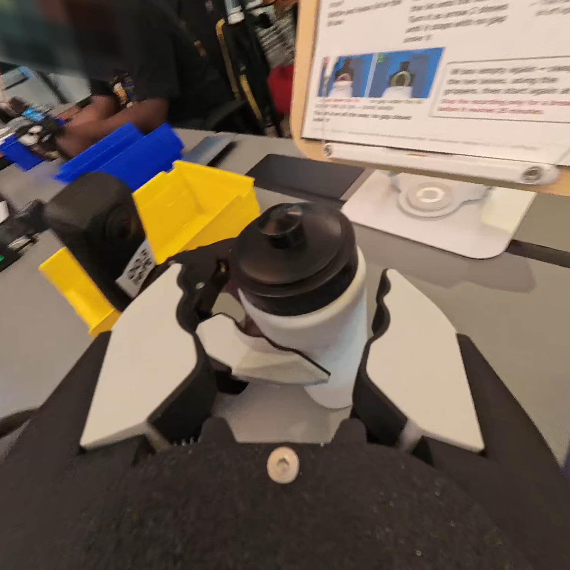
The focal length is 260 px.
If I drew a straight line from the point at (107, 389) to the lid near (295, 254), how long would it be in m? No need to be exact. 0.08 meters
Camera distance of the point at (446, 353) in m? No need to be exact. 0.08 meters
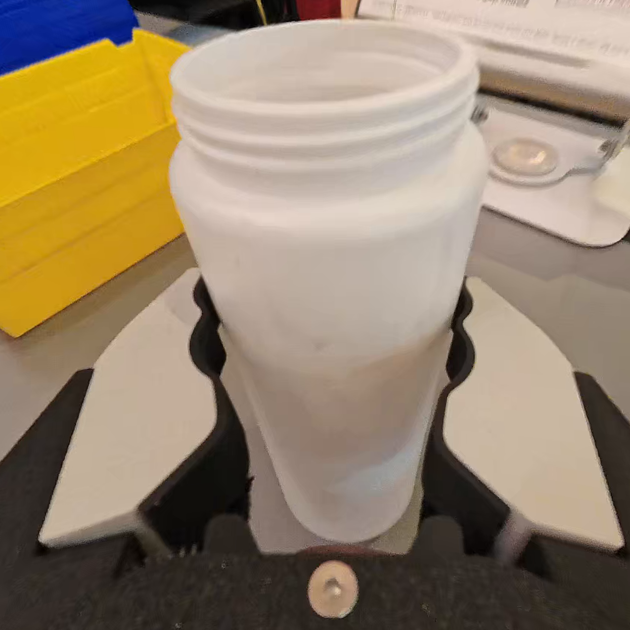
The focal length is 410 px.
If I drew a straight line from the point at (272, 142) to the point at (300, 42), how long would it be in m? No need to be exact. 0.05 meters
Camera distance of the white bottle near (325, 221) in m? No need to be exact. 0.07 meters
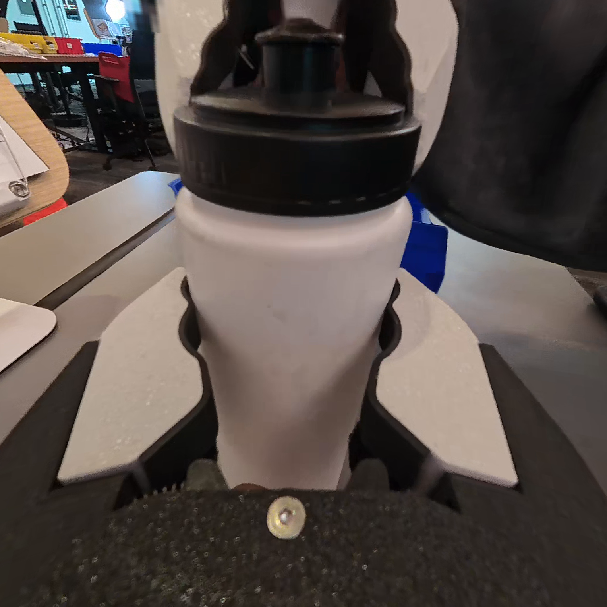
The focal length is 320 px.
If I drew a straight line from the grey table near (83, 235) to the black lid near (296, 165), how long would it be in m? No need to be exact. 0.48 meters
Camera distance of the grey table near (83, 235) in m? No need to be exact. 0.43 meters
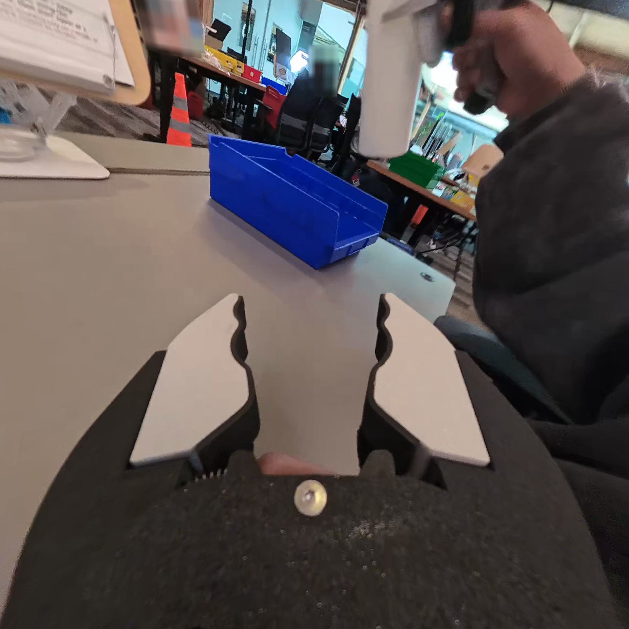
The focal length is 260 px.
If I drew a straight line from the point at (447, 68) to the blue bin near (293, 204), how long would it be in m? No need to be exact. 3.84 meters
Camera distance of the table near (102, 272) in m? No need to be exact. 0.27 meters
